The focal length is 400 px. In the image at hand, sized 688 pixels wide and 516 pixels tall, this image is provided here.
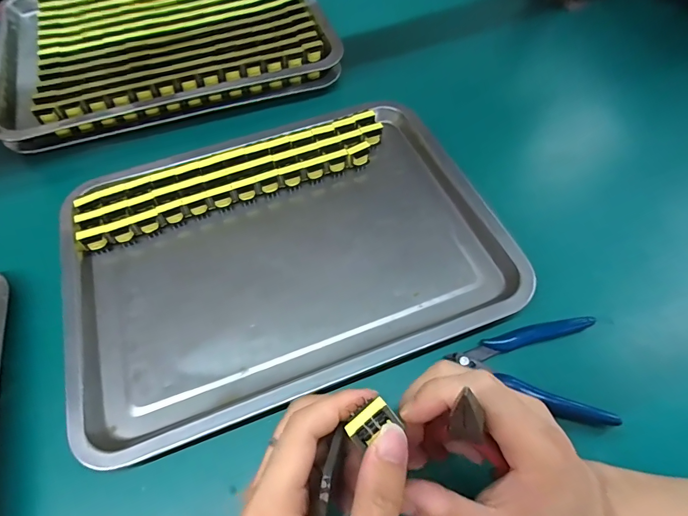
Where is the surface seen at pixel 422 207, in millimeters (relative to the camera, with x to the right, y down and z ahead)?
(77, -50, 399)

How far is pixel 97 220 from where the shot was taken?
0.36 metres

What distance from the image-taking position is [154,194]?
382 millimetres

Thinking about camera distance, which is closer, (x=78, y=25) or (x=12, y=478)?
(x=12, y=478)

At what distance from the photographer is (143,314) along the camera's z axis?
0.34 metres

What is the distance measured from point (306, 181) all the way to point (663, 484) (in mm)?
357

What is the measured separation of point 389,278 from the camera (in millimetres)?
351

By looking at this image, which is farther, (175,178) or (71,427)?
(175,178)

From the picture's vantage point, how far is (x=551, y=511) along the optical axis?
0.19 m

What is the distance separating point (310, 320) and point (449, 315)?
4.60 inches

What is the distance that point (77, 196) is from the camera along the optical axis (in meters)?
0.39

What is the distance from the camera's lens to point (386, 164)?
436 mm

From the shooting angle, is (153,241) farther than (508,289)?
Yes

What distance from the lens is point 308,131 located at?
0.42 m

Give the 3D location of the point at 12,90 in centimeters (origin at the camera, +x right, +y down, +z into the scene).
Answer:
(-38.3, -19.4, 44.1)

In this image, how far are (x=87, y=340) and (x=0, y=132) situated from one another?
0.811 feet

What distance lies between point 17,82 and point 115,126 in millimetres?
135

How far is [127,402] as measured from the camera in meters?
0.30

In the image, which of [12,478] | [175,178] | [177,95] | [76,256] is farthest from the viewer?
[177,95]

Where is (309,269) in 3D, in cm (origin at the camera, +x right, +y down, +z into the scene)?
(-3.1, 1.0, 35.6)

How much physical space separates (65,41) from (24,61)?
6.6cm

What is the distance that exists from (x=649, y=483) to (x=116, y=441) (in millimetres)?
344

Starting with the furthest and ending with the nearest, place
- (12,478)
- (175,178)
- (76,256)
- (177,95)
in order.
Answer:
(177,95) → (175,178) → (76,256) → (12,478)
